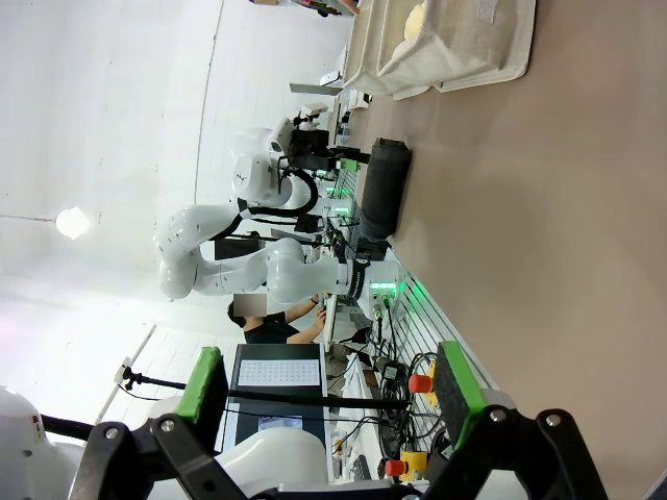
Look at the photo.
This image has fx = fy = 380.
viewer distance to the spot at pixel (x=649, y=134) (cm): 18.7
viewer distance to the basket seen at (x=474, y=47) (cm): 34.5
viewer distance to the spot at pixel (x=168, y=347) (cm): 375.2
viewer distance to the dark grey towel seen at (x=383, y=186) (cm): 73.2
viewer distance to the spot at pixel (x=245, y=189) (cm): 80.6
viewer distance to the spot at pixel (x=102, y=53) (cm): 349.8
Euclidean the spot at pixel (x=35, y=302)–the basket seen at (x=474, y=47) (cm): 492.8
